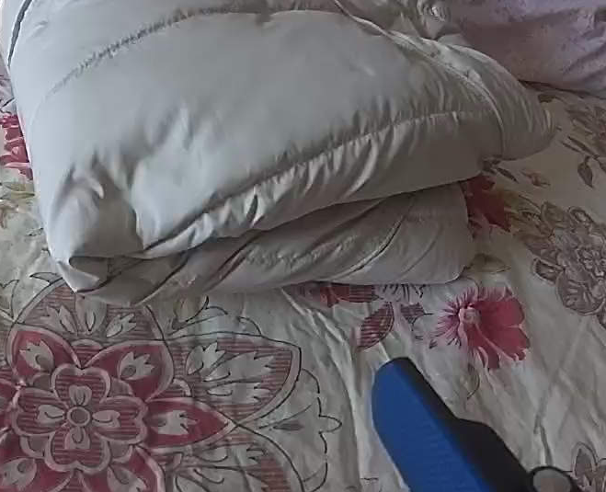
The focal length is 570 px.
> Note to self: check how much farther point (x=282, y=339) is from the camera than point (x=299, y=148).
1.8 inches
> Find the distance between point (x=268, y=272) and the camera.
10.2 inches
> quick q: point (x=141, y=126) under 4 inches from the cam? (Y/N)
N
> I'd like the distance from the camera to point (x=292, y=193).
9.0 inches
